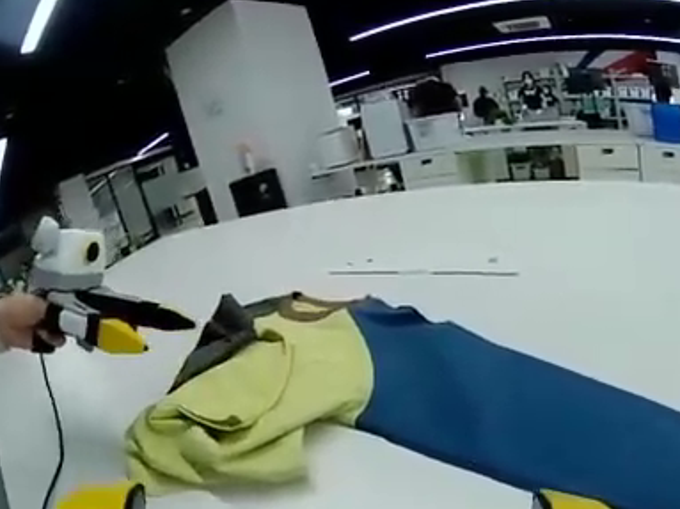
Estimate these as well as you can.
The garment located at (251,396) and the template located at (428,268) are 29 cm apart.
The picture puts the garment located at (251,396) at a depth of 29 cm.
Of the surface at (451,227) and the template located at (428,268), the more distant from the viewpoint is the surface at (451,227).
The camera sees the surface at (128,359) at a depth of 49 cm.
The distance from the surface at (297,508) to the surface at (125,346) is 17 cm.
The surface at (125,346) appears at a camera distance of 24 cm.
